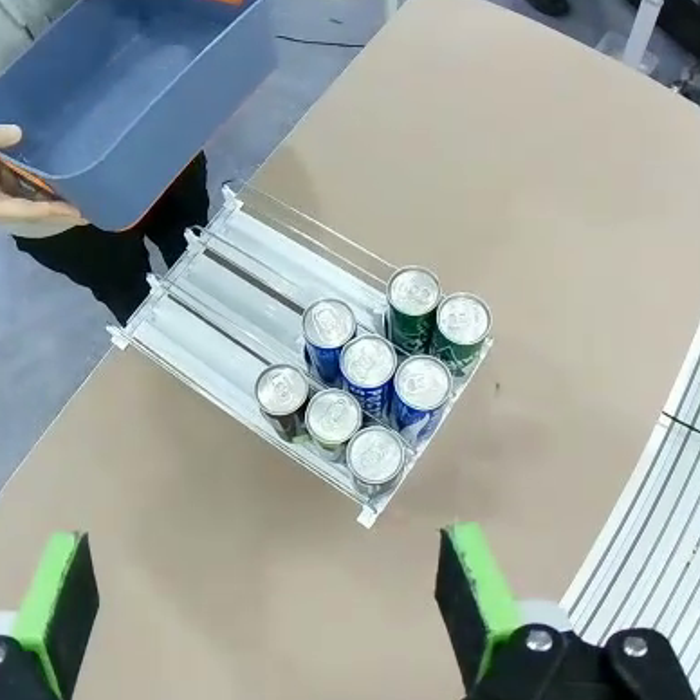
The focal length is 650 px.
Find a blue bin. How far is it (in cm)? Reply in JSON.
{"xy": [127, 85], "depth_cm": 65.5}
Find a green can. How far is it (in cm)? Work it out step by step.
Position in the image: (464, 314)
Edge pixels: (437, 321), (482, 343)
Size in pixels = sqrt((482 - 437)^2 + (343 - 321)^2) = 50 px
Actual size: about 4.7 cm
Distance = focal length * actual size / size in pixels = 650 * 4.7 / 50 = 61.1 cm
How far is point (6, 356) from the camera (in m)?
1.83
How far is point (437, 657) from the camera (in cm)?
60.5
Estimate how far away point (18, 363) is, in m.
1.82
